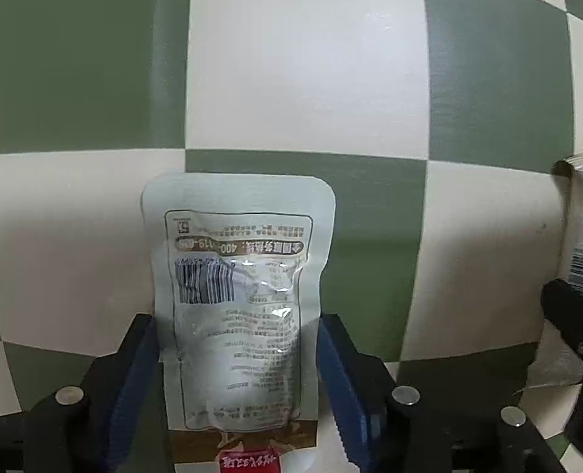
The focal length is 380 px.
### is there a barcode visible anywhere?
yes, there's a barcode in view.

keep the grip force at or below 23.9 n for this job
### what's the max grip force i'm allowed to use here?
the max grip force is 23.9 n.

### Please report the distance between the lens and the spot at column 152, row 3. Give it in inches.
4.0

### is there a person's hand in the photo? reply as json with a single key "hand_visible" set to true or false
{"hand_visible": false}

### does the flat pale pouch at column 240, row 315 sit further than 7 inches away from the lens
No.

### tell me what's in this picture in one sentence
a gripper's dark fingers reach in from the bottom around a flat, pale packet on a checkered surface, with part of another pale item at the right edge.

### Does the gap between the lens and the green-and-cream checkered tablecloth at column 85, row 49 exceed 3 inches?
Yes.

